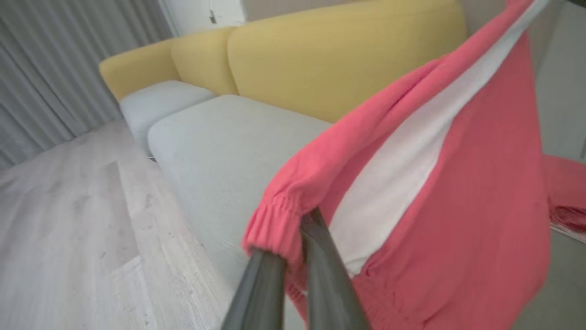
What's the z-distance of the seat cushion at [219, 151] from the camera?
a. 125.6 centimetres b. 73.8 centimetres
b
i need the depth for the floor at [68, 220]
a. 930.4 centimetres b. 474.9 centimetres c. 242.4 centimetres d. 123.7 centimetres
d
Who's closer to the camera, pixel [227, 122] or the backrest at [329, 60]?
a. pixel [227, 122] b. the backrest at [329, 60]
b
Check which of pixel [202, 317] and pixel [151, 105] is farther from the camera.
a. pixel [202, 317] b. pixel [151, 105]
b
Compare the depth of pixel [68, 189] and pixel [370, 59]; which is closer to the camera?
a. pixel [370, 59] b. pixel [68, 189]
a
